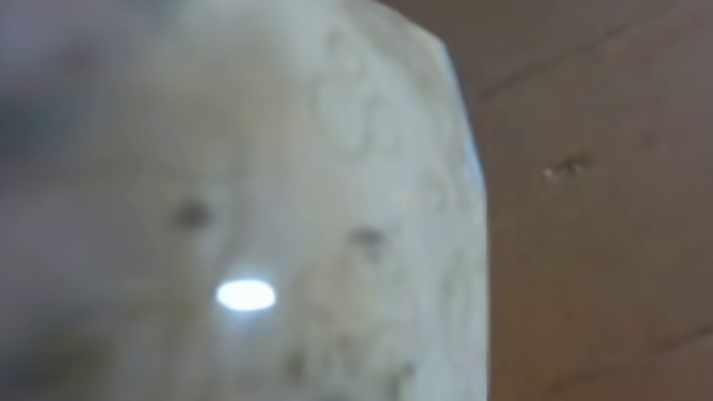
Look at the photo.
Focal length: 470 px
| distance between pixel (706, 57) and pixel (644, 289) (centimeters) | 10.1 |
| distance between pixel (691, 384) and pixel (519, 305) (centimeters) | 8.6 |
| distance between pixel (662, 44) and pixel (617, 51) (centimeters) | 1.7 |
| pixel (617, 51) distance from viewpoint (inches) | 7.3 |
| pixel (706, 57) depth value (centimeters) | 17.7 |
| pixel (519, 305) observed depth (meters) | 0.217 |
